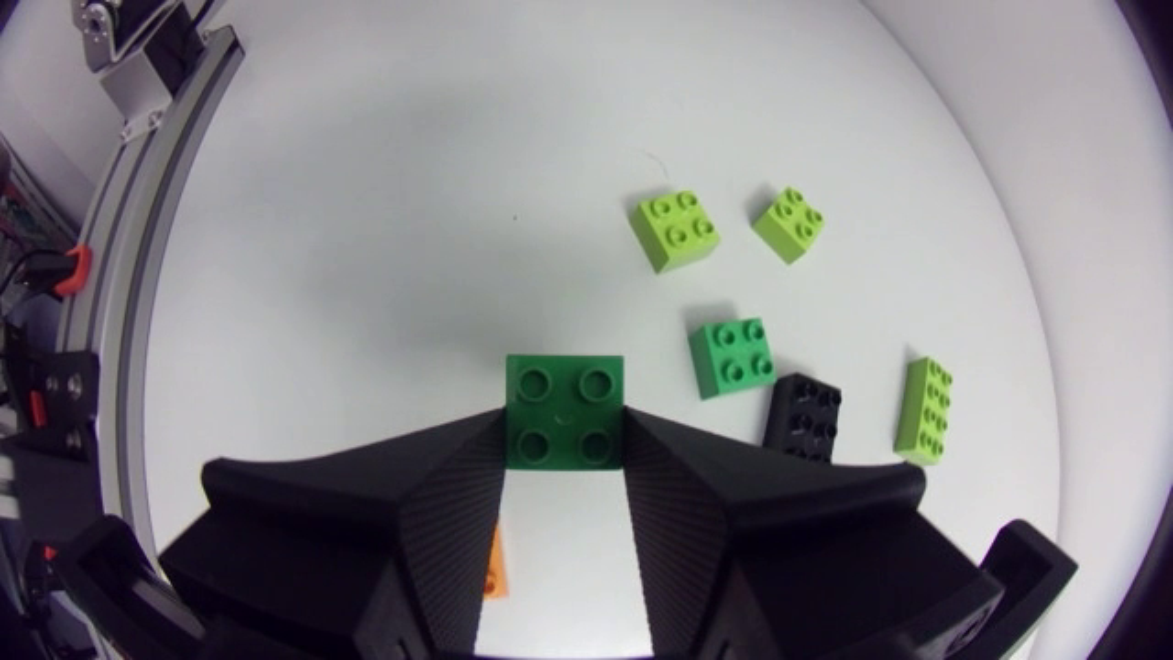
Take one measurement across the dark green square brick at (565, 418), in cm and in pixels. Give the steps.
Actual size ≈ 3.1 cm
Edges: (565, 356), (565, 470)
Apparent size = 470 − 356 = 114 px
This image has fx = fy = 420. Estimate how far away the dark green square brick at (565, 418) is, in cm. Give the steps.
Distance from the camera = focal length × actual size ÷ apparent size = 420 × 3.1 ÷ 114 = 11.4 cm
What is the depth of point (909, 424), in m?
0.18
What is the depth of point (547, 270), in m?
0.19
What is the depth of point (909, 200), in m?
0.26
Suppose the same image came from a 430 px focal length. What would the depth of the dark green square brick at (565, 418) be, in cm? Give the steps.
Distance from the camera = focal length × actual size ÷ apparent size = 430 × 3.1 ÷ 114 = 11.7 cm
